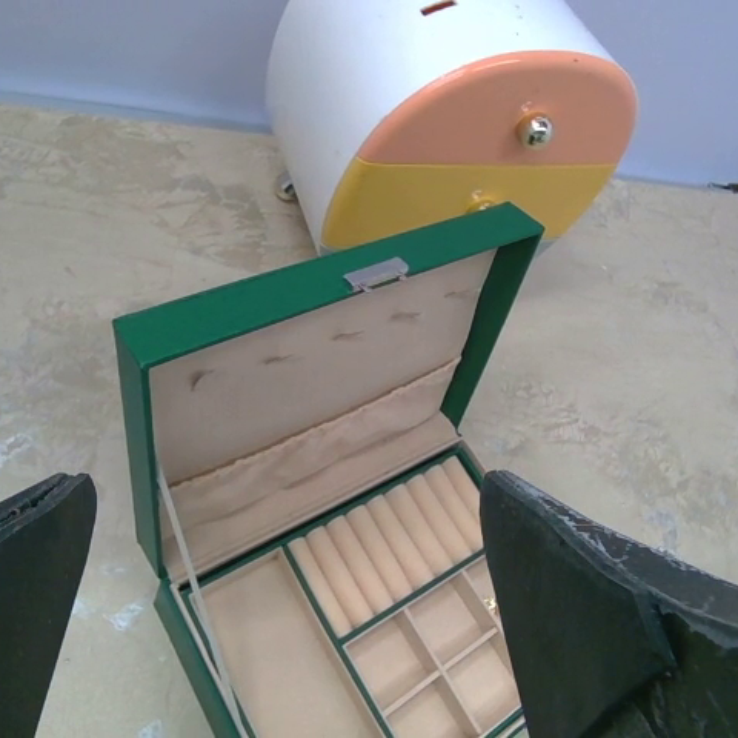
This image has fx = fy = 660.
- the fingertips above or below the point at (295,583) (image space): Above.
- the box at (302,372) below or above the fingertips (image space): Above.
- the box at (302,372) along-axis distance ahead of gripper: 15.0 cm.
